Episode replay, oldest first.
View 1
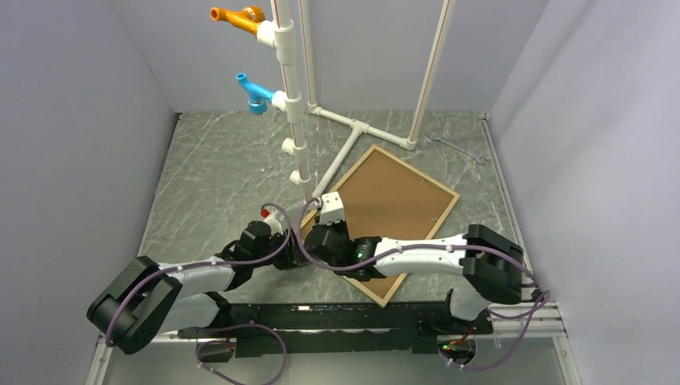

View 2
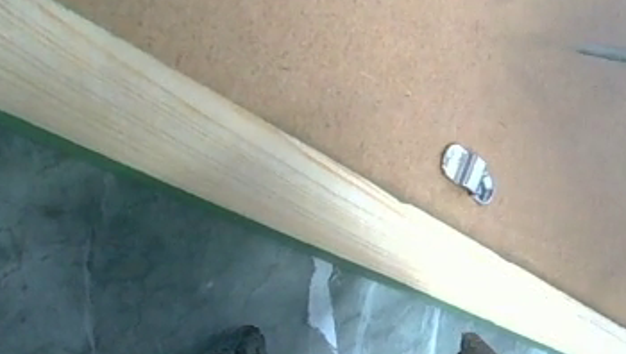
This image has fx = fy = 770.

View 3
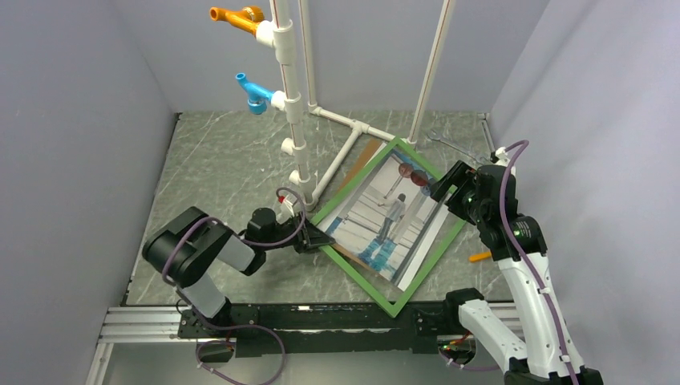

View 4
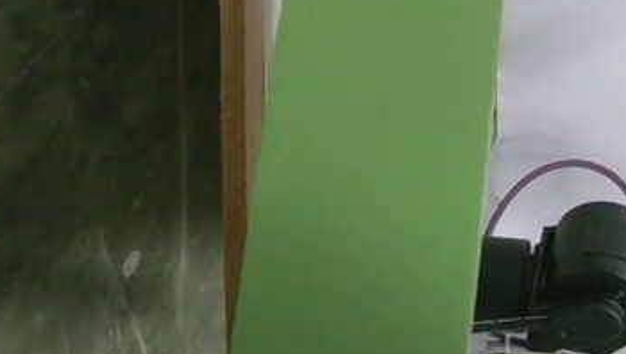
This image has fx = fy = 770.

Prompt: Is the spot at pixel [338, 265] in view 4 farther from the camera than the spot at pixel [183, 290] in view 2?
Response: No

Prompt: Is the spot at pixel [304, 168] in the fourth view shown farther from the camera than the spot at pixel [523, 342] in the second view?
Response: No

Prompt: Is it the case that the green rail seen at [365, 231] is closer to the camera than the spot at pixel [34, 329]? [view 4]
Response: Yes

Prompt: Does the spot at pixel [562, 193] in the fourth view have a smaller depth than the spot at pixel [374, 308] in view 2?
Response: No

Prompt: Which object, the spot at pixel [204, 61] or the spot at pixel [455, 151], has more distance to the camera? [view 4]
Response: The spot at pixel [204, 61]

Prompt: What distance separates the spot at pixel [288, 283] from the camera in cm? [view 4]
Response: 7.2 cm

